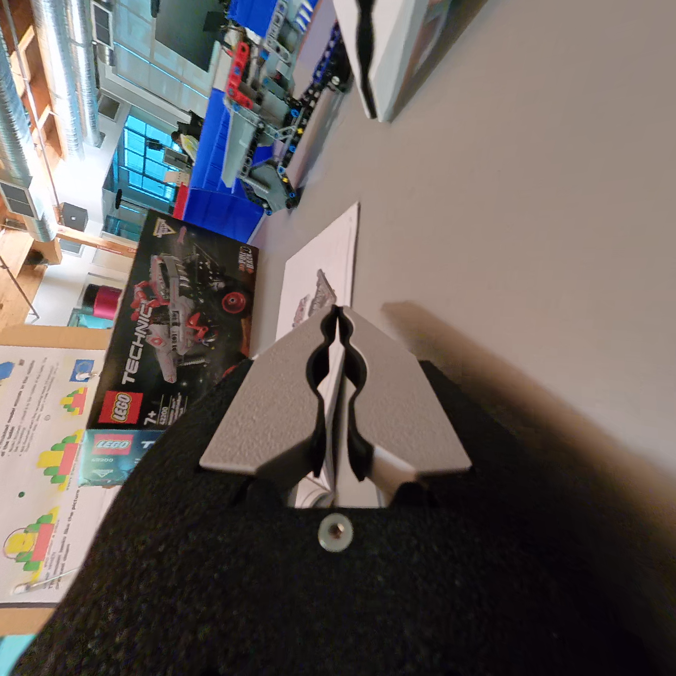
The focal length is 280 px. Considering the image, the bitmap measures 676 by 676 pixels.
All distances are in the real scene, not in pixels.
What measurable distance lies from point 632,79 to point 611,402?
9.8 cm

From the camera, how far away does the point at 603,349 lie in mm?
80

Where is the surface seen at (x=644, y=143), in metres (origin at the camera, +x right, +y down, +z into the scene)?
(0.088, -0.055, 0.081)

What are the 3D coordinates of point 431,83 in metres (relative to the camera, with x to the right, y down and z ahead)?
(0.054, -0.148, 0.165)

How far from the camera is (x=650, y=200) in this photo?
78 mm

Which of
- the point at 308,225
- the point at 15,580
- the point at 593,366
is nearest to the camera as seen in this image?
the point at 593,366

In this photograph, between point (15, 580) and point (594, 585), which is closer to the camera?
point (594, 585)

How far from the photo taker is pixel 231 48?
4.634m

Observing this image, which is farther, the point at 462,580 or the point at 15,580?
the point at 15,580

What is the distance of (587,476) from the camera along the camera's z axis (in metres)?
0.078

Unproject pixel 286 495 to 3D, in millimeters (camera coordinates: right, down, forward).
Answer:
(-13, 40, 72)

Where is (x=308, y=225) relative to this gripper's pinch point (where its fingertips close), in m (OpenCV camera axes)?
(-0.029, -0.097, 0.128)

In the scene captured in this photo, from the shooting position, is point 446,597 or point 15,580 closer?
point 446,597

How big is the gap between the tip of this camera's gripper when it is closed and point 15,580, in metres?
0.472

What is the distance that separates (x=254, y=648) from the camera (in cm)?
3.8

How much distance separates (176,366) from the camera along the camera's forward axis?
0.313m

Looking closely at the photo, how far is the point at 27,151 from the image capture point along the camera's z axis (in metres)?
3.647

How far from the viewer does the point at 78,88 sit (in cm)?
473.2

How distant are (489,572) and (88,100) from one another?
7740 mm

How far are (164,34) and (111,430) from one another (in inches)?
271.07

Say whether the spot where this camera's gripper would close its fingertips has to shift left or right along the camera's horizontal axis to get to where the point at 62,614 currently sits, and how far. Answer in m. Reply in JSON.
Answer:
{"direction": "left", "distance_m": 0.043}

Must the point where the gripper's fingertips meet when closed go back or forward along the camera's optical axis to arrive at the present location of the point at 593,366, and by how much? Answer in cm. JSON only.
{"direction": "back", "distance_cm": 7.1}

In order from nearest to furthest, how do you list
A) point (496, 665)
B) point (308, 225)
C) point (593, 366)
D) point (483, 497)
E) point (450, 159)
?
1. point (496, 665)
2. point (483, 497)
3. point (593, 366)
4. point (450, 159)
5. point (308, 225)

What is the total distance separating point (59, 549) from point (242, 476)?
442 mm

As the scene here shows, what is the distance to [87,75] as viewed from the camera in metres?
4.664

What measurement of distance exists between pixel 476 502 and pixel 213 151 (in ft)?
2.237

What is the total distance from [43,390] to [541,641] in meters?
0.532
